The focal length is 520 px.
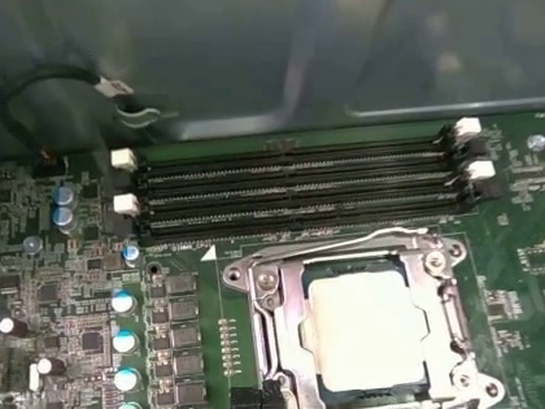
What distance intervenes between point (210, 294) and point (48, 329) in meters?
0.065

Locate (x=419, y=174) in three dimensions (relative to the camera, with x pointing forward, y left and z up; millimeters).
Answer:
(232, -64, 13)

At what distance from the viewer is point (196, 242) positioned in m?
0.214

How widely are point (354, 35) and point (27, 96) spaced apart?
0.385 ft

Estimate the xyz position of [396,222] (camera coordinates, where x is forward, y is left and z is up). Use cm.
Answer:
(22.5, -5.2, -0.8)

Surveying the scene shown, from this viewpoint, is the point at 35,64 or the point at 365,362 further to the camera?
the point at 365,362

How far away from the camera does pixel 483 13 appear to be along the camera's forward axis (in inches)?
7.15

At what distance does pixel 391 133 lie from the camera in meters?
0.240

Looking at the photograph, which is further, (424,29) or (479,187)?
(479,187)

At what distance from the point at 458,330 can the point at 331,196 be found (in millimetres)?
73

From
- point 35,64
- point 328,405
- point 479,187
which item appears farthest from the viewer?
point 479,187

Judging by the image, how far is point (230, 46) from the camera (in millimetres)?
179

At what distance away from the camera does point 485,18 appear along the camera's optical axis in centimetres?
18.4

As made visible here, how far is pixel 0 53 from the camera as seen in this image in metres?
0.159

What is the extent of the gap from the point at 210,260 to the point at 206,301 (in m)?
0.017

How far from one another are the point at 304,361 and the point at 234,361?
27 millimetres

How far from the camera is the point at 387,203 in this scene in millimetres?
227

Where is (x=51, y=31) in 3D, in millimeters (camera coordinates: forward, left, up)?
(157, 70, 54)

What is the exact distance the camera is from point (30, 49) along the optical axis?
6.32 inches

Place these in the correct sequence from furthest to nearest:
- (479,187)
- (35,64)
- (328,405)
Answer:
(479,187)
(328,405)
(35,64)

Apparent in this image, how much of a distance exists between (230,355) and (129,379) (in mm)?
39

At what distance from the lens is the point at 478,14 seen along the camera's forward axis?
18.2 cm

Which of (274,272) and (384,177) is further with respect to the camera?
(384,177)
